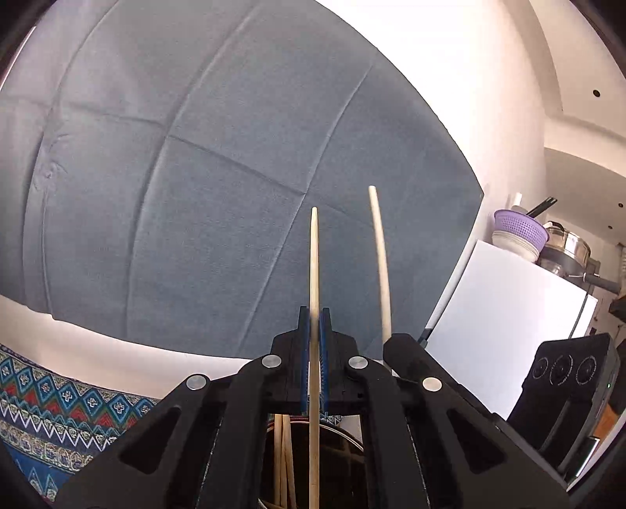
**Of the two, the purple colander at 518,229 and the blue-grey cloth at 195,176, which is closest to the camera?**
Between the purple colander at 518,229 and the blue-grey cloth at 195,176, the lens is nearest to the blue-grey cloth.

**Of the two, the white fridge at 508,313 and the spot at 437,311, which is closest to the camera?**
Between the white fridge at 508,313 and the spot at 437,311, the lens is nearest to the white fridge at 508,313.

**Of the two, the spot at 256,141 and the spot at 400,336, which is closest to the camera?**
Between the spot at 256,141 and the spot at 400,336, the lens is nearest to the spot at 400,336.

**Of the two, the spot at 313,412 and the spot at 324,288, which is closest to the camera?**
Between the spot at 313,412 and the spot at 324,288, the lens is nearest to the spot at 313,412.

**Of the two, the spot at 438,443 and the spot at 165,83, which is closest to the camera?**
Between the spot at 438,443 and the spot at 165,83, the lens is nearest to the spot at 438,443.

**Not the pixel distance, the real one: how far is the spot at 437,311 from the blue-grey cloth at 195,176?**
From the spot at 437,311 to the blue-grey cloth at 195,176 it is 31 inches.

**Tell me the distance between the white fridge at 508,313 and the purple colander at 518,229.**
The distance of the white fridge at 508,313 from the purple colander at 518,229 is about 11 inches.

